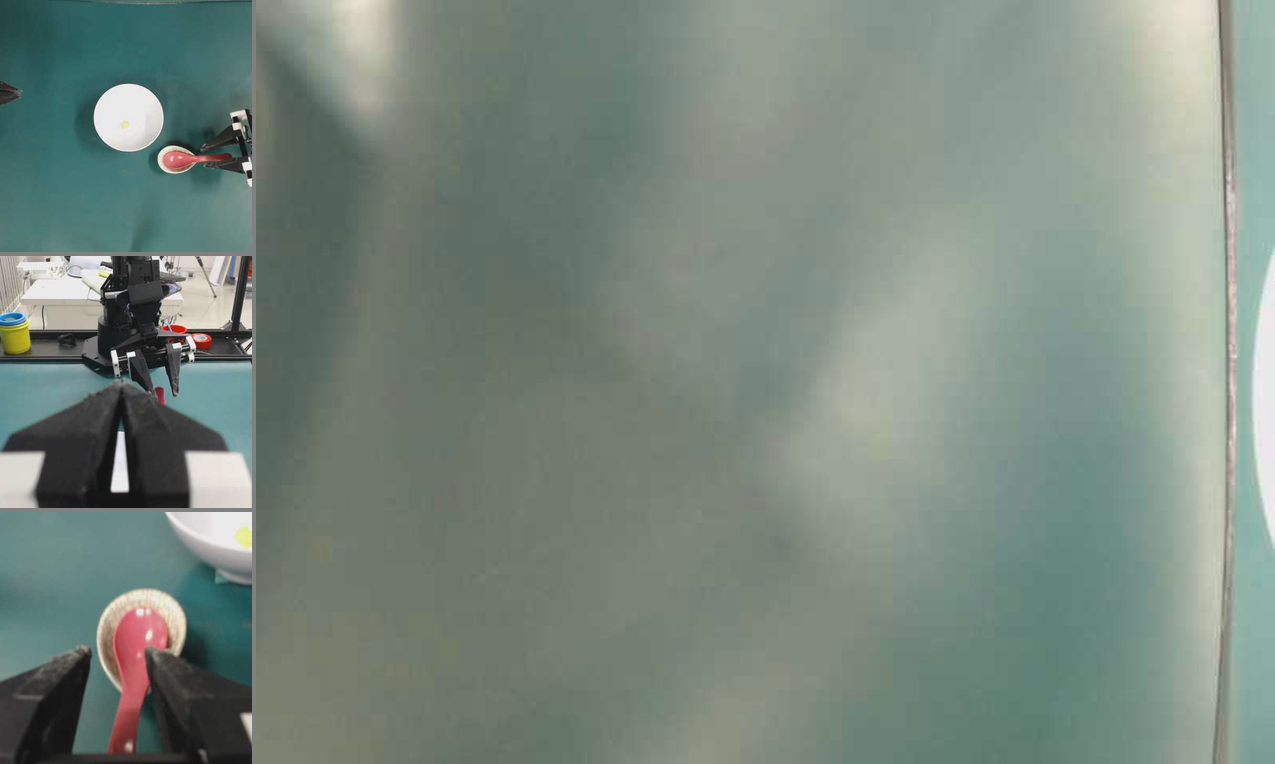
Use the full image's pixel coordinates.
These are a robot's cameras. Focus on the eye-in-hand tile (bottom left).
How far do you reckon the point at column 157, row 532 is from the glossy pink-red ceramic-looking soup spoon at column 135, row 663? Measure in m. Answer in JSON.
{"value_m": 0.172}
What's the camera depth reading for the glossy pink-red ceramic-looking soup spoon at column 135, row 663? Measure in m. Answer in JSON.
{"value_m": 0.224}
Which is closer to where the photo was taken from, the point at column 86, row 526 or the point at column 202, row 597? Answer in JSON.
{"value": "point at column 202, row 597"}
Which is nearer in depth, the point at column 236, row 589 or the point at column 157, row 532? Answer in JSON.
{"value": "point at column 236, row 589"}
